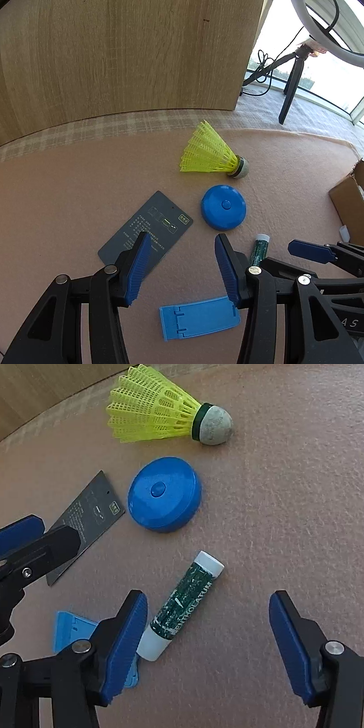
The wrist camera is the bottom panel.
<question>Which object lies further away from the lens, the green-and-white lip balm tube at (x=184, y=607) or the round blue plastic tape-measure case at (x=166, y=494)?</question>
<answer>the round blue plastic tape-measure case</answer>
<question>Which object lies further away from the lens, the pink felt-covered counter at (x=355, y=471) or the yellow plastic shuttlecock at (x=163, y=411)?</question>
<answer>the yellow plastic shuttlecock</answer>
